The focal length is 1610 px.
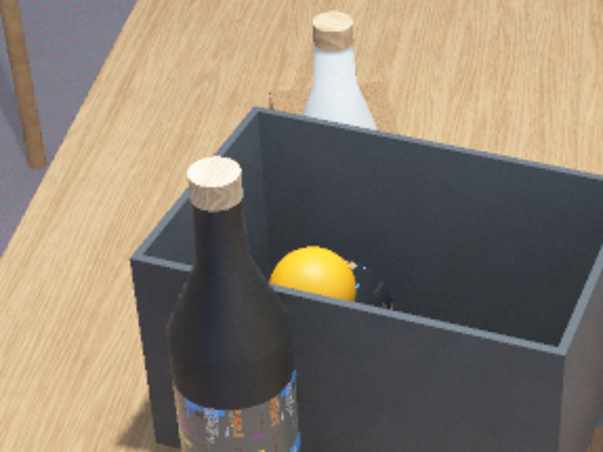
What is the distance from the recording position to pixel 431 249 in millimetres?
1243

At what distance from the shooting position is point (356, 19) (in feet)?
5.523

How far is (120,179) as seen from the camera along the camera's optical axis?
1.467m

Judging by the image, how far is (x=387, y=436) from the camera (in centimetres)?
109.6

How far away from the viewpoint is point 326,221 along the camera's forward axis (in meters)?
1.269

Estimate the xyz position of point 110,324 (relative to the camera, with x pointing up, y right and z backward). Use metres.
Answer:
(-0.078, -0.149, -1.306)

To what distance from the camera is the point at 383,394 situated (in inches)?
42.30

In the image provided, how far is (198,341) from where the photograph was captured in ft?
3.209

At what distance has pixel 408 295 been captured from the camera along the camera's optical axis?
1.280m

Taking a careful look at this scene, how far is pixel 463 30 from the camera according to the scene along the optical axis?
5.444 ft
